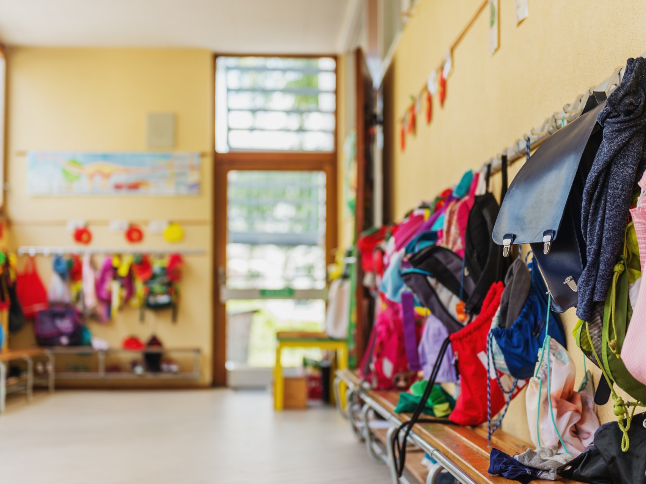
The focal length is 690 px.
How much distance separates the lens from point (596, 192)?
4.97ft

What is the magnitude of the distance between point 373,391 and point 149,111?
5177mm

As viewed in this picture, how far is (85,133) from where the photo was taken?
306 inches

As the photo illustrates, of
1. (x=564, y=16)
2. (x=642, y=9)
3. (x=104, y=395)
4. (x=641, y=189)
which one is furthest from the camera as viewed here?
(x=104, y=395)

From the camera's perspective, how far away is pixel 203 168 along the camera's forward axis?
783 cm

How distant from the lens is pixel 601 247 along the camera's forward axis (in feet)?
4.89

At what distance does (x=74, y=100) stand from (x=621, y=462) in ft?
24.5

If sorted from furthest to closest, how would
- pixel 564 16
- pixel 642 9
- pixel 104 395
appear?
pixel 104 395
pixel 564 16
pixel 642 9

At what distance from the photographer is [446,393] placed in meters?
3.06

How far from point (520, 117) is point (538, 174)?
95cm

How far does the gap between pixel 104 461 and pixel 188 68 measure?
5077 mm

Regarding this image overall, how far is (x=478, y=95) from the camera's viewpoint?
3219 millimetres

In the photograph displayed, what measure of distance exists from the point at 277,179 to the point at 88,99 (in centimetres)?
231

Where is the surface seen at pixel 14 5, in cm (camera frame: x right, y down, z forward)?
(-300, -230, 668)

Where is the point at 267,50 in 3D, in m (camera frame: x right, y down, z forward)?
(-0.65, -2.21, 8.00)

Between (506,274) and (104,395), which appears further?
(104,395)

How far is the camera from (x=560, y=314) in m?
2.30

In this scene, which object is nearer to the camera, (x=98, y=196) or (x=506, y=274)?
(x=506, y=274)

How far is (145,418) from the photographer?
5.58m

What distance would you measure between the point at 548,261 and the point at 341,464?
8.54ft

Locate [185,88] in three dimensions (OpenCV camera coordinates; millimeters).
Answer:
(-1575, -1760, 7893)

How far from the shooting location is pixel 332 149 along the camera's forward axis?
8.05 metres

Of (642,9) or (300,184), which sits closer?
(642,9)
